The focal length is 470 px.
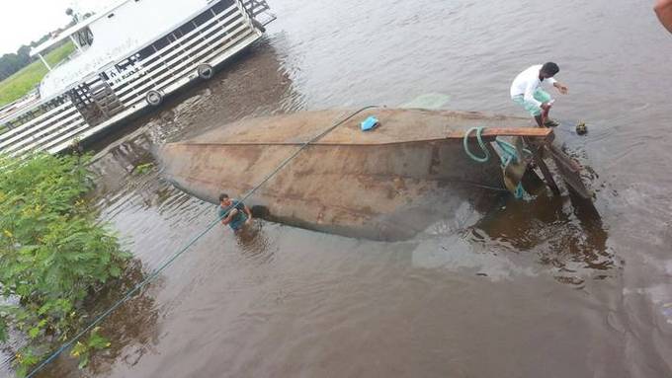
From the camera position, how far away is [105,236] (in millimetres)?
9578

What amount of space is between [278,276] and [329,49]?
14.4 metres

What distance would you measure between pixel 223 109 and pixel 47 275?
38.7 feet

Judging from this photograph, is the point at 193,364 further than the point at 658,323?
Yes

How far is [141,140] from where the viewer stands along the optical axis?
20094 millimetres

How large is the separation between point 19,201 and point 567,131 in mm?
12658

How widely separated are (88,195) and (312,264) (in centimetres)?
1204

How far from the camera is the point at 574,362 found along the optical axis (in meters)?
4.78

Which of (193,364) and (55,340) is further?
(55,340)

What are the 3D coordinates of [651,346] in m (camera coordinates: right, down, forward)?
(3.13, 1.57, 4.61)

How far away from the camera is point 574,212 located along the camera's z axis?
6.59 metres

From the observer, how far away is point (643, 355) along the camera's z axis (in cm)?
457

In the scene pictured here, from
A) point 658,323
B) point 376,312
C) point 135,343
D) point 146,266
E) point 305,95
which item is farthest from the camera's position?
point 305,95

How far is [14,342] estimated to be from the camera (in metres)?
9.27

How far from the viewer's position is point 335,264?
25.3 feet

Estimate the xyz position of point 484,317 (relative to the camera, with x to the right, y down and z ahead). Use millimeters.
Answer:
(1830, 1581, 5734)

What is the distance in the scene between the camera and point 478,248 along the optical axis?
6691 millimetres

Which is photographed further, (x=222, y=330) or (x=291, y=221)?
(x=291, y=221)

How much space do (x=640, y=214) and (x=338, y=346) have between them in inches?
172

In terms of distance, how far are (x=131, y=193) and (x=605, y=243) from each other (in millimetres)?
13422

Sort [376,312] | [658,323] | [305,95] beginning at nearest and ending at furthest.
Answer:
[658,323]
[376,312]
[305,95]

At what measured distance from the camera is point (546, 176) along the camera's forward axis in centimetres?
673

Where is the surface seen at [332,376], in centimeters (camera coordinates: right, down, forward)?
(-4, 235, 584)
